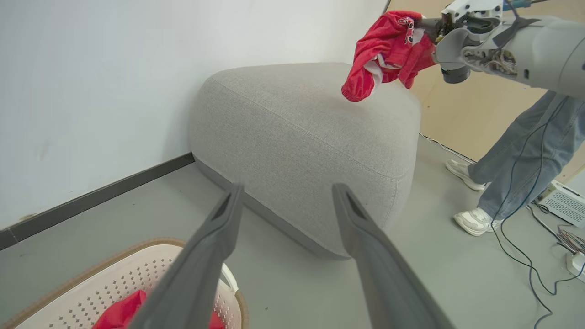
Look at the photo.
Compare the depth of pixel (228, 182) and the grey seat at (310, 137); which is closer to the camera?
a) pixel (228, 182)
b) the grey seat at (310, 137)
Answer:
b)
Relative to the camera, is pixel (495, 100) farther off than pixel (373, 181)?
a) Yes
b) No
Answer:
a)
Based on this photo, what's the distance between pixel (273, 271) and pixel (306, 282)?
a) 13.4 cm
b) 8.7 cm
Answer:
b)
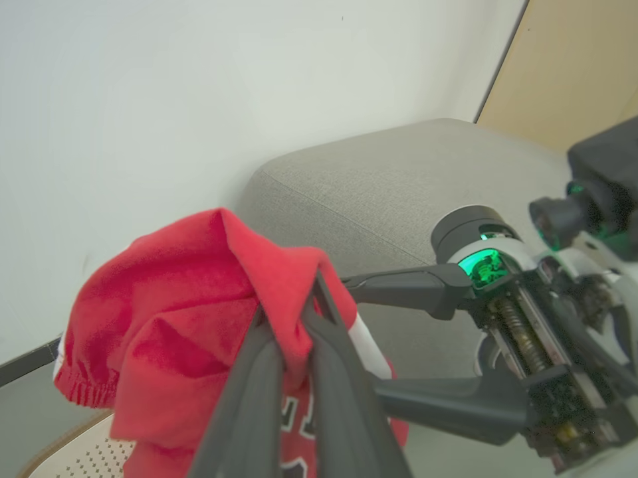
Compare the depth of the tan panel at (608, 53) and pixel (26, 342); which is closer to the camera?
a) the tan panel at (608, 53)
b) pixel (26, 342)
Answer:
b)
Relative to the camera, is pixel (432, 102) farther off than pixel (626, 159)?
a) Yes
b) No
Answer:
a)
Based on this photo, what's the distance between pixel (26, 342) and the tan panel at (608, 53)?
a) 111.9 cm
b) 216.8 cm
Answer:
b)
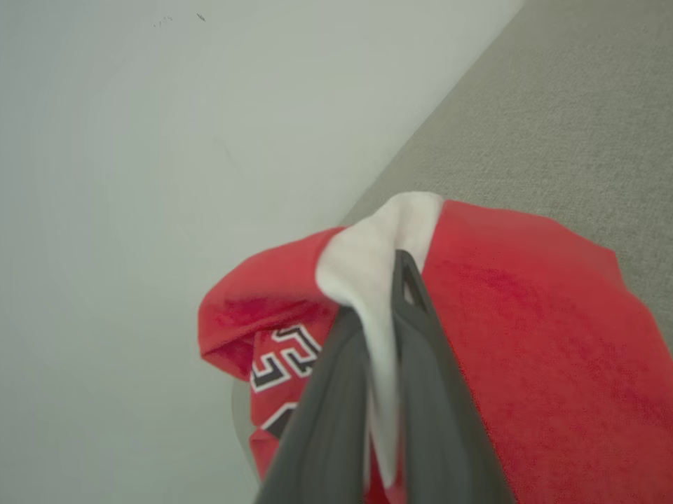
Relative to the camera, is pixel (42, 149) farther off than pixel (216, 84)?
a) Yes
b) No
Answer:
b)
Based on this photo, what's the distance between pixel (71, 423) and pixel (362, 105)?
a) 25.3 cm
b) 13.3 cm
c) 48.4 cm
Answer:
c)
